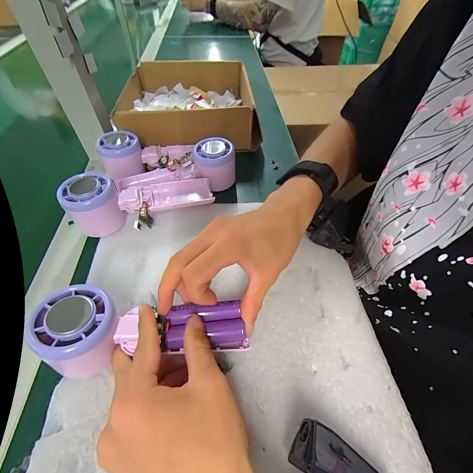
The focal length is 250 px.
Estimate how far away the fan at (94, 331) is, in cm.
21.3
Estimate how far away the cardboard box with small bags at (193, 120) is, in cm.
44.4
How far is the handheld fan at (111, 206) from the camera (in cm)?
30.1
